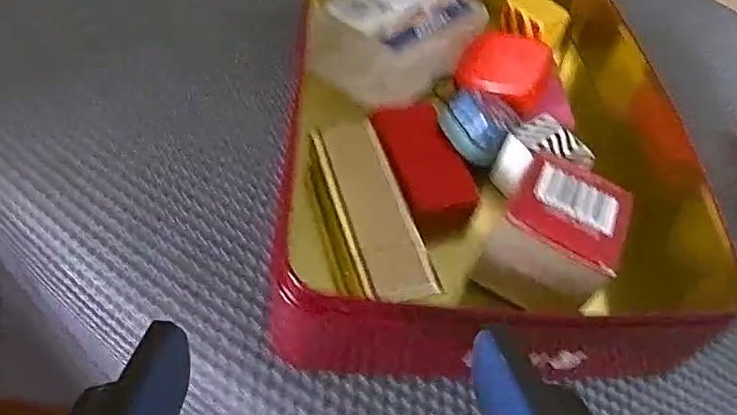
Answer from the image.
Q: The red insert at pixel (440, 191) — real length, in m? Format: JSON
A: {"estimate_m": 0.063}
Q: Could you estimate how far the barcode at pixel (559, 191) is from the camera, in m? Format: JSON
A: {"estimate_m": 0.213}
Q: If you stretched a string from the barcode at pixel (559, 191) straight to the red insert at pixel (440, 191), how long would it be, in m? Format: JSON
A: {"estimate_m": 0.053}
